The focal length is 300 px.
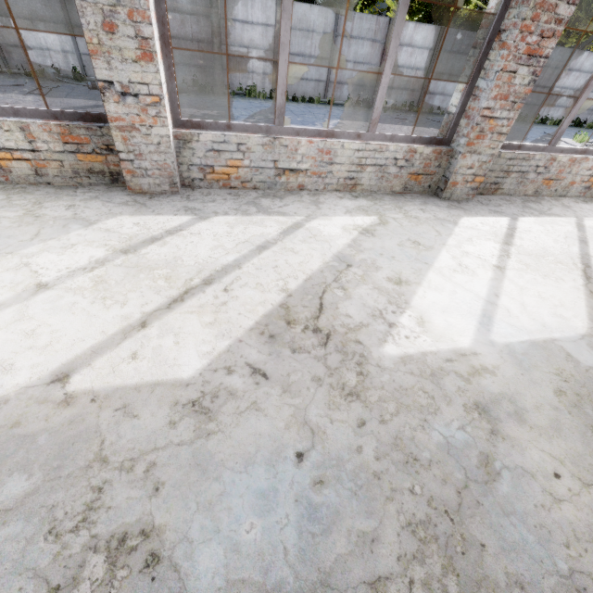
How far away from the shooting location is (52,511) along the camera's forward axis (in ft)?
4.52

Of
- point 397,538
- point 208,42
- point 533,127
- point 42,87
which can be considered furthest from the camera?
point 533,127

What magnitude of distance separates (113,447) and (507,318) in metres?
3.23

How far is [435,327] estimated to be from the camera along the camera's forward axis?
8.41 ft

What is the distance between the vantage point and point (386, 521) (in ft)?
4.91

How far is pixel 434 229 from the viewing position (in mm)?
3926

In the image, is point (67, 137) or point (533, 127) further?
point (533, 127)

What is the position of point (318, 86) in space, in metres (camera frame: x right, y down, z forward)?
(1.18, -11.36, 16.05)

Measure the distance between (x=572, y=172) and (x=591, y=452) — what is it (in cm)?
534

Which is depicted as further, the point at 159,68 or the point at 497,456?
the point at 159,68

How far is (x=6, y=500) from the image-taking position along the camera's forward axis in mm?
1389

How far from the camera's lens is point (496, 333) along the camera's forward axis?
2.60 metres

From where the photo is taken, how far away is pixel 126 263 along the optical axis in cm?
273

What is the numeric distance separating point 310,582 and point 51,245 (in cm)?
331

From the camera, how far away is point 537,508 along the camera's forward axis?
5.30 ft

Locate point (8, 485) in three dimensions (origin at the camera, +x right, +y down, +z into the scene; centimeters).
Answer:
(-139, 91, 143)

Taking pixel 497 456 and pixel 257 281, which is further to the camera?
pixel 257 281

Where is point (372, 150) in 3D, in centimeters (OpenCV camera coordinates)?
(107, -205, 416)

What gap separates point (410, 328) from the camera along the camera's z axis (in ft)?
8.27

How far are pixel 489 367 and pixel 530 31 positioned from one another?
3.92 metres

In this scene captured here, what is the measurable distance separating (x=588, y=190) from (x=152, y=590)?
315 inches

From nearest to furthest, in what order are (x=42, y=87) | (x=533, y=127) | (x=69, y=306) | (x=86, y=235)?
(x=69, y=306)
(x=86, y=235)
(x=42, y=87)
(x=533, y=127)

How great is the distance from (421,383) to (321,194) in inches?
123
